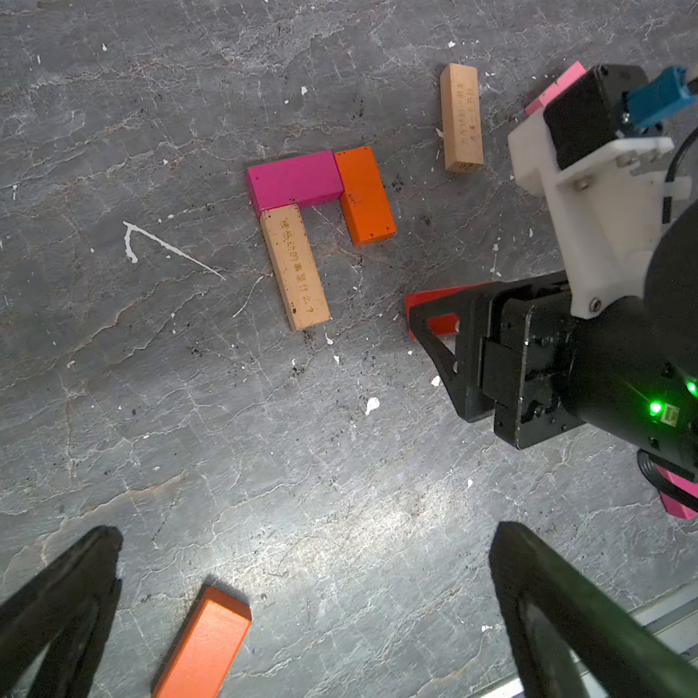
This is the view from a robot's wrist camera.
Lining up with the orange block seen at (206, 650) — what's the left/right and up/down move for the gripper?
Answer:
left 6 centimetres / down 15 centimetres
How much space is there between your fingertips and the magenta block seen at (299, 180)?
Answer:
roughly 22 centimetres
how much to move the arm left or right and up or down so it lines up with the tan block seen at (283, 226)
Answer:
left 2 centimetres / up 3 centimetres
remaining gripper advance to the orange block seen at (206, 650)?
Answer:
roughly 6 centimetres
camera to the tan block seen at (283, 226) distance pls
Answer:
roughly 25 centimetres
